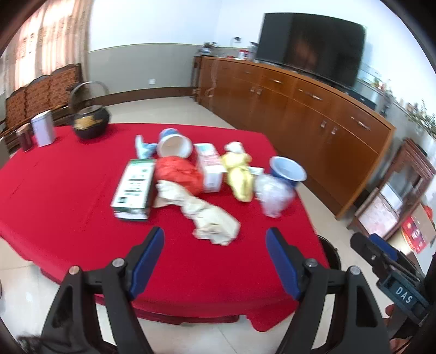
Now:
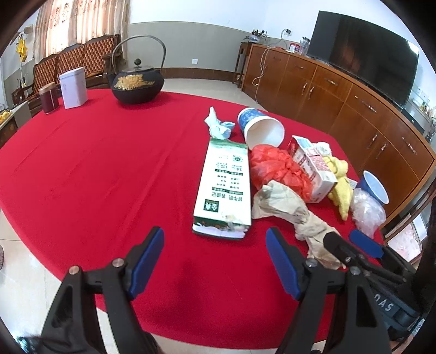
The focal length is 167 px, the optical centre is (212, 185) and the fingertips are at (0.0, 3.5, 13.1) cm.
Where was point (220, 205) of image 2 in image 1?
[127, 199]
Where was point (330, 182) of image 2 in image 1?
[216, 173]
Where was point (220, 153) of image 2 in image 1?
[135, 168]
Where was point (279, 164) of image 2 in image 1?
[171, 168]
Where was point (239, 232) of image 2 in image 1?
[141, 215]
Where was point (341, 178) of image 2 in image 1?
[236, 168]
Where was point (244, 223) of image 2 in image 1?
[138, 207]
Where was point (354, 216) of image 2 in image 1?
[258, 197]
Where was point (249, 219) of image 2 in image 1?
[142, 205]
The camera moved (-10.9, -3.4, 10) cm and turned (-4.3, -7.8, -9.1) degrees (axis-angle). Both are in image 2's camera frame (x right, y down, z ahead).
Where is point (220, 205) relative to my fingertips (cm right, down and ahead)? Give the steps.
Match in image 1: (127, 199)
Lens distortion: too large to triangulate
Depth by eye: about 15.4 cm
Right of the camera = (x - centre x) * depth / focal length = (220 - 212) * 15.4 / 167 = 0.7 cm
Down from the camera = (y - centre y) * depth / focal length = (205 - 185) * 15.4 / 167 = 1.8 cm
From the fingertips = (right, down, depth) - fingertips = (0.7, 1.8, 15.4) - (0.0, 3.5, 13.1) = (0.7, -1.7, 2.3) cm
Is that point where the fingertips would close? no
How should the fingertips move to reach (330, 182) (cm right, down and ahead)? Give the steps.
Match in image 1: (216, 173)
Lens distortion: too large to triangulate
Depth by eye: about 18.5 cm
Right of the camera: about 16.0 cm
Down from the camera: about -0.5 cm
From the fingertips = (right, down, depth) - fingertips = (16.0, -0.5, 18.5) - (0.0, 3.5, 13.1) = (16.0, -4.0, 5.4) cm
Is that point where the fingertips would close? no
